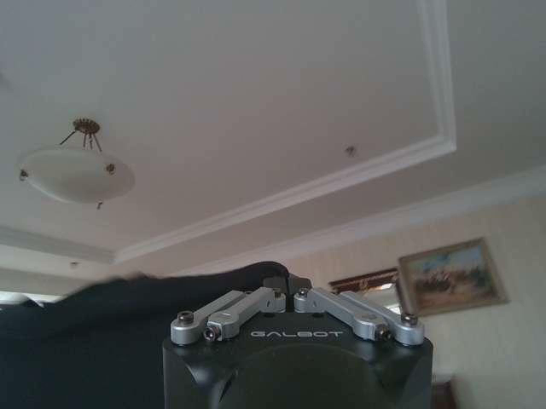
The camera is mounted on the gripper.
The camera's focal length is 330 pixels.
Input: I need the actual distance from pixel (442, 160) to pixel (35, 20), not the on-screen one. [feet]
Output: 8.8
Input: Range to pixel (322, 135), in feet?
Output: 7.7
Input: At what distance from the camera does pixel (158, 200) appear, in feet?
Output: 9.7
Input: In terms of distance from the camera, does pixel (249, 147) exceed pixel (35, 20)?
Output: yes
Input: Roughly how much farther back than pixel (378, 169) is pixel (101, 231), in feet?
Output: 2.2
Input: how far away is pixel (158, 200) from pixel (101, 231)
[feet]
Output: 3.0
Input: So how far away from us is pixel (442, 160) in this picture, in feet?
Output: 8.6
Input: What's the spatial distance between pixel (378, 169) and pixel (322, 135), in feet?
Output: 2.2
